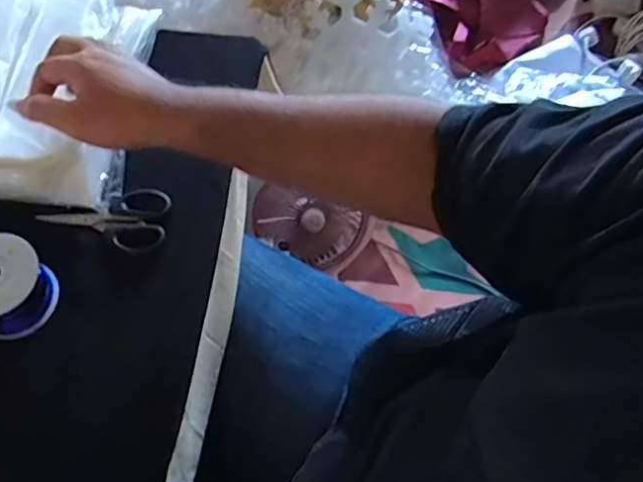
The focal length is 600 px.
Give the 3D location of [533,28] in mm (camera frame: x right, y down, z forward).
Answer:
(489, -493, 1419)

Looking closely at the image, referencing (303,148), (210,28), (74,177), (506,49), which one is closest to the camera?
(303,148)

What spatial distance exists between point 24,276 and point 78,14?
28.4 centimetres

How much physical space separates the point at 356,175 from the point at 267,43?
2.814 feet

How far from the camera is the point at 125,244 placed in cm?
49.9

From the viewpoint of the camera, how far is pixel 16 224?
50.9cm

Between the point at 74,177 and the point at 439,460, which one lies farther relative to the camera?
the point at 74,177

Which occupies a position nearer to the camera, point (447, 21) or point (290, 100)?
point (290, 100)

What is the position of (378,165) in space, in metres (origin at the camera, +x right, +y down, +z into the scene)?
(0.041, -0.054, 0.434)

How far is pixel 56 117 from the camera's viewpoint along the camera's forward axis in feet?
1.462

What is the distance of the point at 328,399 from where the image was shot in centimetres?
52.8

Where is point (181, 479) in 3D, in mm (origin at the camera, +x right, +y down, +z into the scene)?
(-115, 195, 491)

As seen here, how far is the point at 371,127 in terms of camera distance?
1.394 feet

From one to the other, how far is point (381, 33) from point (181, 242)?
2.665 feet

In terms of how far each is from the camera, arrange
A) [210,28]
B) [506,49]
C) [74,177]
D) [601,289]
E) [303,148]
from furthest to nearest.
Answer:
[506,49] → [210,28] → [74,177] → [303,148] → [601,289]

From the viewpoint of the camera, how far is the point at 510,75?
133.2 cm

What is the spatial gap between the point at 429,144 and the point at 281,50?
2.833 ft

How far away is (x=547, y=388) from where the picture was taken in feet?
0.951

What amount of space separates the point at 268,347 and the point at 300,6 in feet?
2.760

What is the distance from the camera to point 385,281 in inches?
42.98

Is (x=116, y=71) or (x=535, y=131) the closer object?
(x=535, y=131)

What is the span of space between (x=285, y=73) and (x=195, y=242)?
793 millimetres

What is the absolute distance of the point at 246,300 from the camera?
57.5cm
